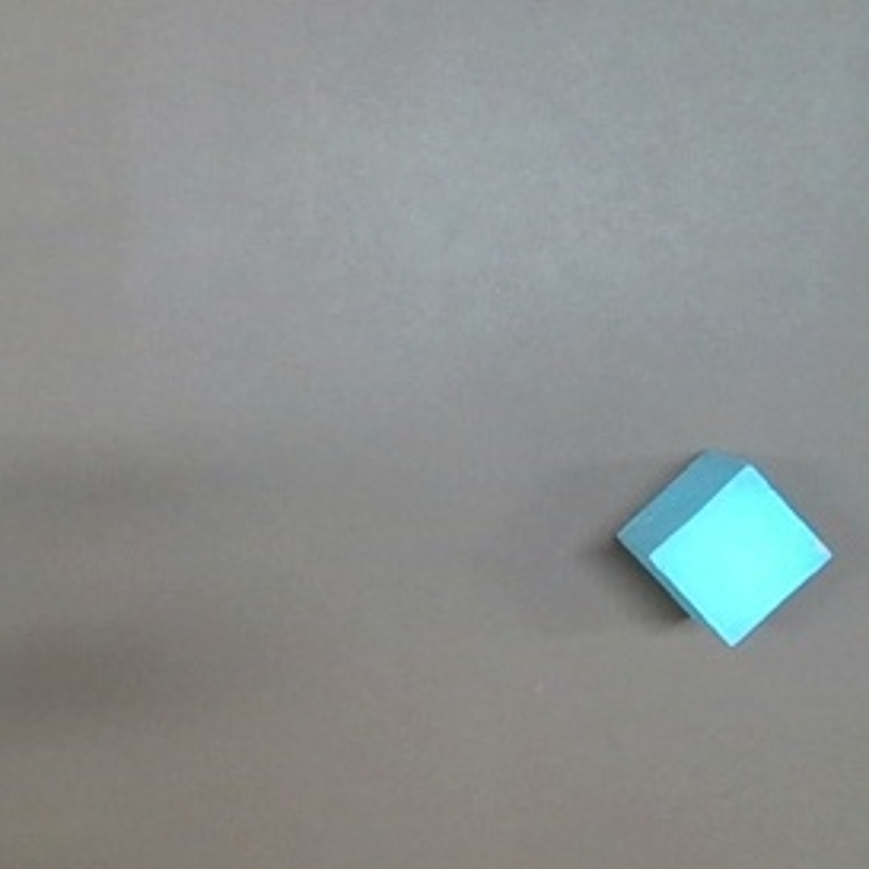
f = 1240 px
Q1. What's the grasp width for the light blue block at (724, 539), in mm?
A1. 74 mm

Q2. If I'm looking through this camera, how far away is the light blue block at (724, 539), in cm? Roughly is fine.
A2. 55 cm

